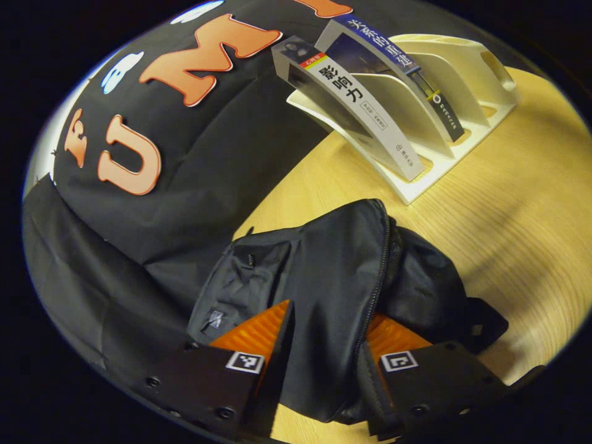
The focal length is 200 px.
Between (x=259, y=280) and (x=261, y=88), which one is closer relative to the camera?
(x=259, y=280)

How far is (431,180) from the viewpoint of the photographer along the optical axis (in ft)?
0.59

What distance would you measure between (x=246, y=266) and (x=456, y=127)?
0.38 meters

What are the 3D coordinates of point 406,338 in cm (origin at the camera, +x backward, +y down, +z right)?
(-7.5, 7.1, 5.7)

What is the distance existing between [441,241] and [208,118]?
605 millimetres

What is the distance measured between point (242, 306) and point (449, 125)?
0.39 metres

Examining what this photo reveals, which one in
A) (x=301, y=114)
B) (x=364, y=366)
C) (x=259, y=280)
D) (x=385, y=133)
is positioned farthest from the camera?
(x=301, y=114)

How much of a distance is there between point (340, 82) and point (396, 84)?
55 millimetres

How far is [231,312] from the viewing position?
0.842ft

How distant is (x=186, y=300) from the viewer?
0.79 meters

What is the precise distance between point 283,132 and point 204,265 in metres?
0.73

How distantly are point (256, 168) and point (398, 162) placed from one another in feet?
1.63

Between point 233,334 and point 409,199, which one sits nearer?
point 233,334

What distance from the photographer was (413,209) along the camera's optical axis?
0.620ft

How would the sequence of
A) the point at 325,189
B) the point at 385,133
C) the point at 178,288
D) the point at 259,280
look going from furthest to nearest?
the point at 178,288 > the point at 325,189 > the point at 259,280 > the point at 385,133

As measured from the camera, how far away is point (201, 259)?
2.773 feet

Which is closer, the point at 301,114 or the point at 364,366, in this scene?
the point at 364,366

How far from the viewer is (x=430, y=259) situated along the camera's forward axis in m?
0.13

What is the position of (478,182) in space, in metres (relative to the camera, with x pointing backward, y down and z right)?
(-0.131, -0.047, 0.181)

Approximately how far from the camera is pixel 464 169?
15.1 centimetres

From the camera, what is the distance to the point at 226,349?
67 millimetres

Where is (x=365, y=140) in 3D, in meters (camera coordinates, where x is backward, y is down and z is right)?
(-0.218, -0.118, 0.086)

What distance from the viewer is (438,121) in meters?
0.16
